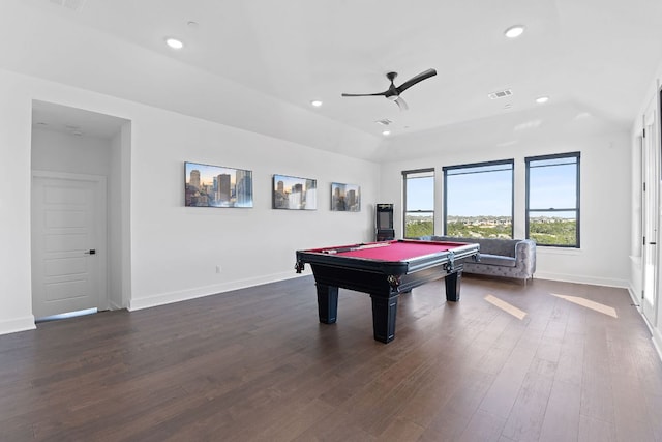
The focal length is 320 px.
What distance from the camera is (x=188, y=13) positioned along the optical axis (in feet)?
9.84

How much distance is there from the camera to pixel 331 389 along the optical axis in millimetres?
2398

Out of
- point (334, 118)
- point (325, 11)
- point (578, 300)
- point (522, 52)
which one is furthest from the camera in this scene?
point (334, 118)

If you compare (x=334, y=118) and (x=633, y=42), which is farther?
(x=334, y=118)

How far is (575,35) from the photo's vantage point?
3.15 m

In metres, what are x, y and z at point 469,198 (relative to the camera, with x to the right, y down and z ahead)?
(3.27, -0.54, 7.70)

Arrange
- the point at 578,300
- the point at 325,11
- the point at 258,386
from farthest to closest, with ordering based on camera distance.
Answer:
the point at 578,300, the point at 325,11, the point at 258,386

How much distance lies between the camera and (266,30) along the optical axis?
3.26 m

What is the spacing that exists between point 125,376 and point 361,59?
3950mm

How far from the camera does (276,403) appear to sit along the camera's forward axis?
7.31ft

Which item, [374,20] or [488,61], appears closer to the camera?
[374,20]

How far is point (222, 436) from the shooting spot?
1.89m

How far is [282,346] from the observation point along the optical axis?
10.5ft

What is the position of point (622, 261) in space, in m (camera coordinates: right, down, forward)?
(5.17, 0.72, 5.77)

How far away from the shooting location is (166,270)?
189 inches

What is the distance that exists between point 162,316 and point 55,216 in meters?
2.42

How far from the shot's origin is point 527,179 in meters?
6.84

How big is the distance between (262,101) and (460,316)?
426 centimetres

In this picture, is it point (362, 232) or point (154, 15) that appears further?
point (362, 232)

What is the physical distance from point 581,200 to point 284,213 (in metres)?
5.73

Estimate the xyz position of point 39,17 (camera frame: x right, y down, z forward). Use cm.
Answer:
(-275, -192, 306)

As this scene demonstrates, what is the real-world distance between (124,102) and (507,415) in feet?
17.5

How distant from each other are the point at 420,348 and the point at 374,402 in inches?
42.3
